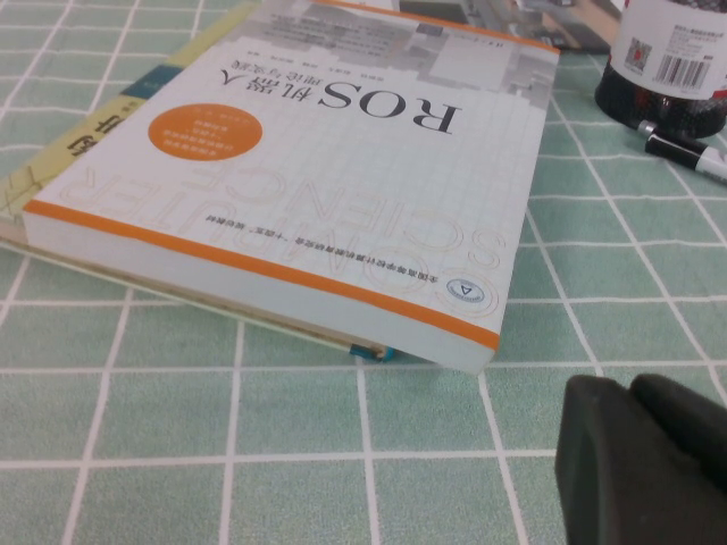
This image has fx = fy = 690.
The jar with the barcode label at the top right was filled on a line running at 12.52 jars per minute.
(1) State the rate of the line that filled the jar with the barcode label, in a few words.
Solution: 12.52 jars per minute
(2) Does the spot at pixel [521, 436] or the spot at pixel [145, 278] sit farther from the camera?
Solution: spot at pixel [145, 278]
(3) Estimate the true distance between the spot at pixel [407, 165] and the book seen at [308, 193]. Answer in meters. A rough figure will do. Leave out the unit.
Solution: 0.05
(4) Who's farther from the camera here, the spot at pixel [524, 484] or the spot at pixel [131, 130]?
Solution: spot at pixel [131, 130]
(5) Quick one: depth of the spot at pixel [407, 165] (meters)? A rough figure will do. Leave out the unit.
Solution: 0.32
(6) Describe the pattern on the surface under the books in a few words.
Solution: White grid lines on green
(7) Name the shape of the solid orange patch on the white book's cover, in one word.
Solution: Oval
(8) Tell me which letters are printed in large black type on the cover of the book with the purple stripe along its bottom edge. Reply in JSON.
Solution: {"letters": "ROS", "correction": "The stripe along the book's bottom edge is orange, not purple."}
